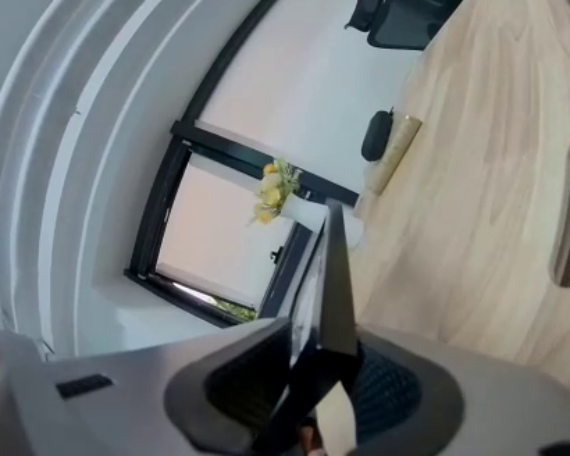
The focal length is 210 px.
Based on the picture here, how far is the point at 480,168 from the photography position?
0.591 ft

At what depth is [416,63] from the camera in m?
0.588

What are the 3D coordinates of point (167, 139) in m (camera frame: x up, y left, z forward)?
(0.492, 0.683, 1.106)

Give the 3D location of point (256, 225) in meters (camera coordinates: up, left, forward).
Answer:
(0.012, 0.172, 1.276)

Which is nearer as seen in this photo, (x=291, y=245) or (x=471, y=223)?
(x=471, y=223)

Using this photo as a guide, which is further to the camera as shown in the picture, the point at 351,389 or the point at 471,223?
the point at 471,223

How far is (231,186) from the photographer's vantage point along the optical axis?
4.083 ft

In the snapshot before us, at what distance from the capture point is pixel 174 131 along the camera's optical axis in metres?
1.077

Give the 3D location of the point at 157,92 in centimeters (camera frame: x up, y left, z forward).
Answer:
(66.0, 66.0, 88.9)

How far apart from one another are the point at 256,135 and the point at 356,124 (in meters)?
0.562

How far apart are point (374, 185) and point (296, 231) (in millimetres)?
618

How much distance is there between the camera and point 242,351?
72 mm

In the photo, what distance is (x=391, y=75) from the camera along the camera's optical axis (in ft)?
3.294

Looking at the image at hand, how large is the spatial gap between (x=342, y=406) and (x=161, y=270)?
1336mm

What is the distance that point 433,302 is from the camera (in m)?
0.196

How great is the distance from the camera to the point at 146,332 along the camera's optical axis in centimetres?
87.7

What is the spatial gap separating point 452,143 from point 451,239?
0.172 meters

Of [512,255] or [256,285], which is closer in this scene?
[512,255]

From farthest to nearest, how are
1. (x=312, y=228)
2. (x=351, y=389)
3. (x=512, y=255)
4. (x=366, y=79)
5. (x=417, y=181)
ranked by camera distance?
(x=366, y=79) → (x=312, y=228) → (x=417, y=181) → (x=512, y=255) → (x=351, y=389)

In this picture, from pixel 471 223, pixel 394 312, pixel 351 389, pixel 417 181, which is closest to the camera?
pixel 351 389

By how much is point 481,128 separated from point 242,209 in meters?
1.189

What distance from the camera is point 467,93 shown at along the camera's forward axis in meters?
0.231

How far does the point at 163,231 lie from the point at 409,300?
1.276m
